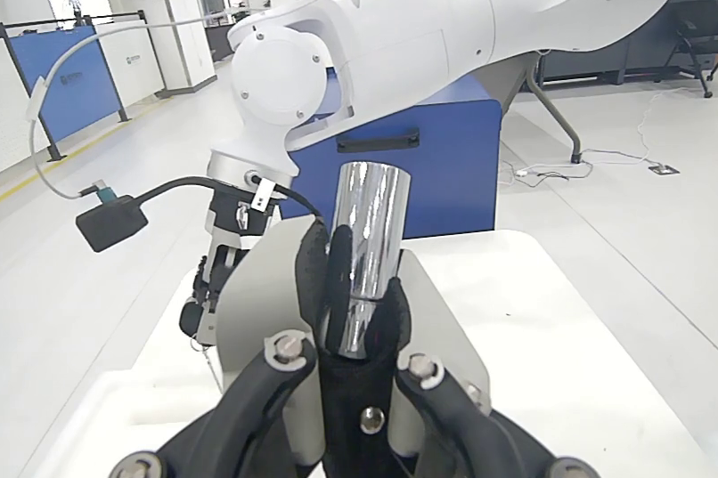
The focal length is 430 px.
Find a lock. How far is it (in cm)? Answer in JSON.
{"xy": [363, 254], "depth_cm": 12.1}
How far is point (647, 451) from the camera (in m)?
0.370
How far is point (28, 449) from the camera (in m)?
1.203
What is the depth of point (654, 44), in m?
3.806
